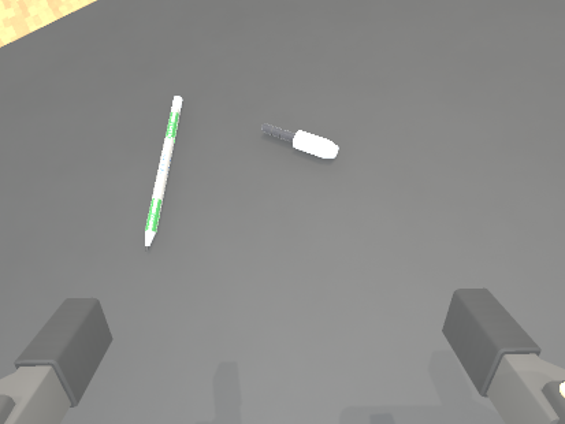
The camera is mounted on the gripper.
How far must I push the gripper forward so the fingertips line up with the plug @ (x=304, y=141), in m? Roughly 0.163 m.
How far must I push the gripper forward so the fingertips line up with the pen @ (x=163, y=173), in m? Roughly 0.167 m.
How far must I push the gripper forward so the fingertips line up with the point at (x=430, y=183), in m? Roughly 0.130 m.
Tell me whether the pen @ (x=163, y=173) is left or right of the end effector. Left.
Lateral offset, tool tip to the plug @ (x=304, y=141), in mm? Right 21 mm.
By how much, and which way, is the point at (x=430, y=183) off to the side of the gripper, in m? Right 0.099 m.
